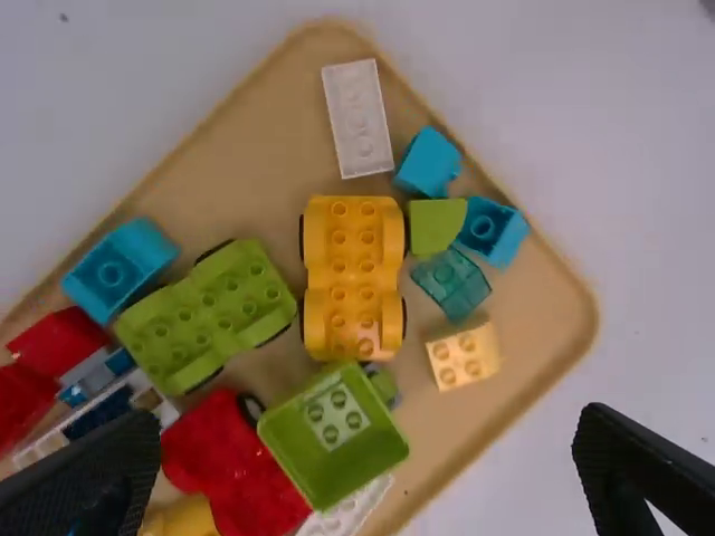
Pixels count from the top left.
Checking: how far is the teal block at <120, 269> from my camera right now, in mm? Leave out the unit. 244
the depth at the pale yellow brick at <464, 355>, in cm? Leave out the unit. 26.9
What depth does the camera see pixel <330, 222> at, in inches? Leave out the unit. 9.8
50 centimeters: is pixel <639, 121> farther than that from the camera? no
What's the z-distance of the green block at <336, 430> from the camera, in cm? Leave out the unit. 25.7
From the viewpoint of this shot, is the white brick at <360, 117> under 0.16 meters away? no
